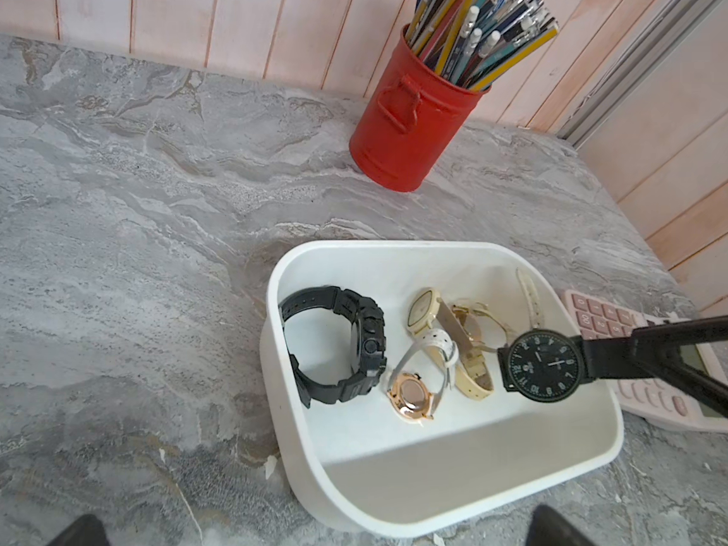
Operator: If the image centre were the origin and the x-axis pointed right, would the black round-dial watch @ column 540, row 367's x value be positive or negative?
Robot: positive
Operator: Which side of the chunky black watch @ column 370, row 343 is the black round-dial watch @ column 540, row 367 not on, right or left?
Robot: left
